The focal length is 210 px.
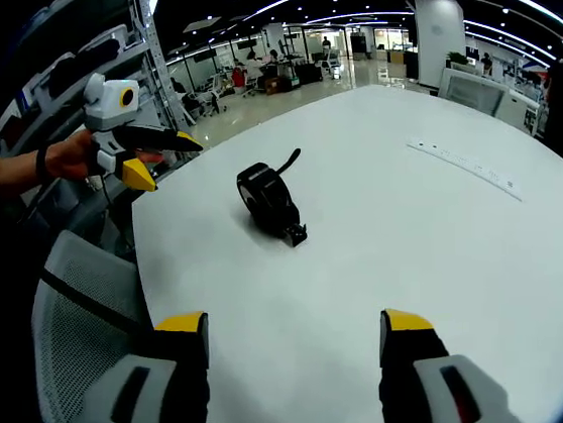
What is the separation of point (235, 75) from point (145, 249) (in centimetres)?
548.1

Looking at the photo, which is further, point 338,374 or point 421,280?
point 421,280

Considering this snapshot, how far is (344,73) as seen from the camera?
4334 mm

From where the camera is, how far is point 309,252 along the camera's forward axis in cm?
25.9

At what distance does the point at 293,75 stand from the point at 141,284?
498.3 centimetres

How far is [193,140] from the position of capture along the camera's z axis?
273mm

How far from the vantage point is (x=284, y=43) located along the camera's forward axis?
14.386 ft

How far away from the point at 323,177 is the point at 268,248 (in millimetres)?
166

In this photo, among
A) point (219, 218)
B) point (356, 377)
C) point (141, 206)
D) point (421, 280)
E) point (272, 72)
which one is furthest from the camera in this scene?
point (272, 72)

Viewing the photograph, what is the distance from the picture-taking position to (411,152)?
1.209ft

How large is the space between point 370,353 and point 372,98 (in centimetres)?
81.2

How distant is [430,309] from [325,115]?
582 millimetres

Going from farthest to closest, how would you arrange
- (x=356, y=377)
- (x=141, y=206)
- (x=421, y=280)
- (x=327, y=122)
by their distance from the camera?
(x=327, y=122) → (x=141, y=206) → (x=421, y=280) → (x=356, y=377)

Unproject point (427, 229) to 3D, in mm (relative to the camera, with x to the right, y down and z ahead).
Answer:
(193, 24, 235)

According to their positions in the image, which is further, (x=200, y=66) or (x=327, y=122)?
(x=200, y=66)

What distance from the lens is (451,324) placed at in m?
0.143

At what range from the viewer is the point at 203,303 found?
0.236 metres

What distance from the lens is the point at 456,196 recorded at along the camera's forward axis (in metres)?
0.260

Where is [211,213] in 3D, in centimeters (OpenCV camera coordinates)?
(-12.3, 0.3, 36.0)

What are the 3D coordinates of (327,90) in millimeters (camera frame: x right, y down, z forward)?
(849, -2347, 3584)

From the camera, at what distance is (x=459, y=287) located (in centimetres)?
16.7

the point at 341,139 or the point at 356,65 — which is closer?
the point at 341,139

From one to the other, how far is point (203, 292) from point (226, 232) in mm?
101
